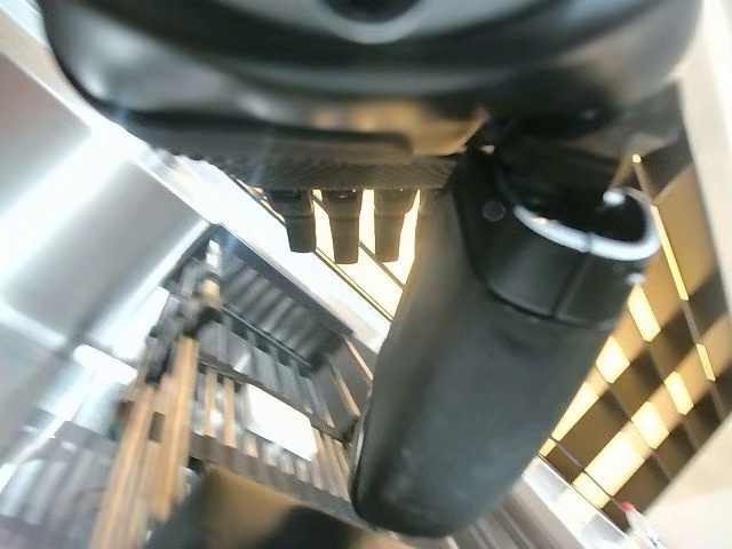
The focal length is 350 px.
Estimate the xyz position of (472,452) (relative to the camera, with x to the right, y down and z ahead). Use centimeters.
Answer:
(1.9, 3.4, 7.3)

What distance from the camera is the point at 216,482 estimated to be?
0.269 ft

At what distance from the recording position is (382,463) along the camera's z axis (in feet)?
0.275

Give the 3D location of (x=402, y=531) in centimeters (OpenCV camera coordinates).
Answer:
(0.6, 6.4, 9.2)

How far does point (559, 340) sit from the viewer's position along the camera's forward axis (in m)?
0.056

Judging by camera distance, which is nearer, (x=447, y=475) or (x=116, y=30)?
(x=116, y=30)

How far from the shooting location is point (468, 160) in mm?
57

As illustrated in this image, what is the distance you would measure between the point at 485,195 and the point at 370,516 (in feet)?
0.287

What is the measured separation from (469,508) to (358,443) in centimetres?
3.3

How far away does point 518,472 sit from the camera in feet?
0.246

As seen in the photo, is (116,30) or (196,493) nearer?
(116,30)

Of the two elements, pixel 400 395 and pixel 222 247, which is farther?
pixel 222 247

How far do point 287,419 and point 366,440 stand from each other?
0.797 feet

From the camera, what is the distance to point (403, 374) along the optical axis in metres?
0.072

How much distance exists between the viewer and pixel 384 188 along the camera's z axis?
0.079 meters

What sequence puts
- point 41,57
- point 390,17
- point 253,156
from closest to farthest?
point 390,17
point 253,156
point 41,57

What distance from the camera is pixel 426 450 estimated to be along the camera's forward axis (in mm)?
75

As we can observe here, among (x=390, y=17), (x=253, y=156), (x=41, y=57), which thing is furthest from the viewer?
(x=41, y=57)

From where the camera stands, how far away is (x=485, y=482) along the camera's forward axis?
77 mm

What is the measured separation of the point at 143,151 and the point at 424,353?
401 millimetres

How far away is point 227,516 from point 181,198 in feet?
1.231

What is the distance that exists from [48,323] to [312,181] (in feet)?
1.474

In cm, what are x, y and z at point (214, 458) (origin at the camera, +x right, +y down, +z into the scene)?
(-10.2, 10.4, 21.4)
